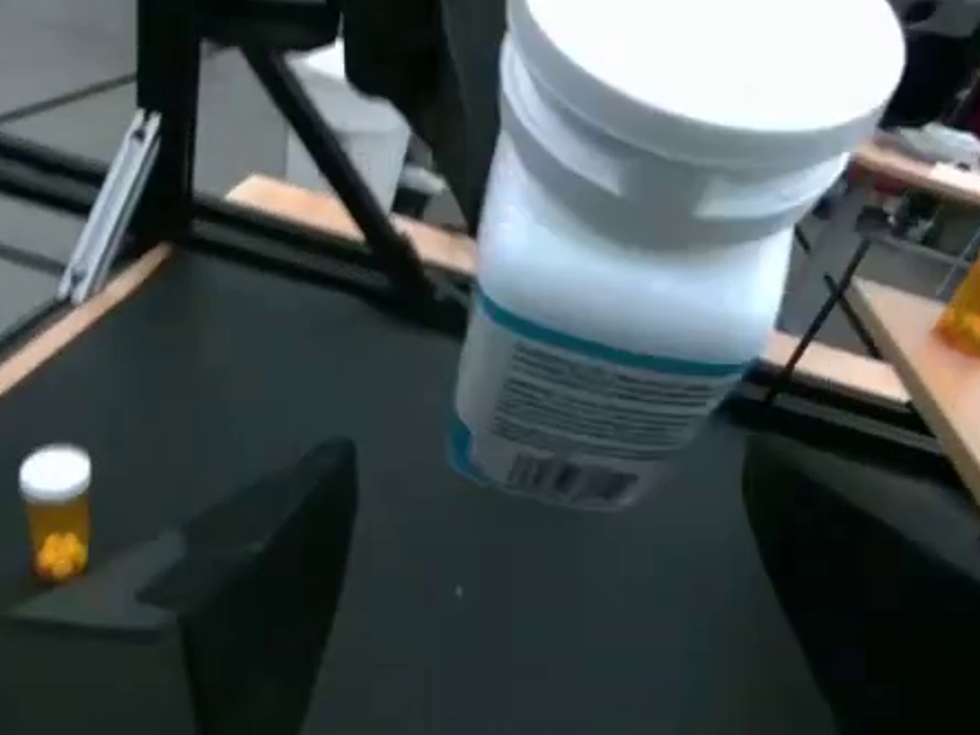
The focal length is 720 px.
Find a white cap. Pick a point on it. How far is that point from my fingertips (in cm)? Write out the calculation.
Where the fingertips would meet: at (549, 462), depth ≈ 10.9 cm
White cap: at (58, 466), depth ≈ 30.6 cm
Ahead = object depth - fingertip depth = 30.6 - 10.9 = 19.7 cm
Right of the fingertips ≈ -19.3 cm
Down from the fingertips ≈ 3.6 cm
Distance = √(ahead² + right² + down²) = √(19.7² + (-19.3)² + 3.6²) = 27.8 cm
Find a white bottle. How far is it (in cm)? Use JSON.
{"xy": [705, 51], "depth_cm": 6.9}
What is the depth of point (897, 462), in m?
0.595
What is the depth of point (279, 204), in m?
0.694
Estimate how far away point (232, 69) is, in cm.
364.6
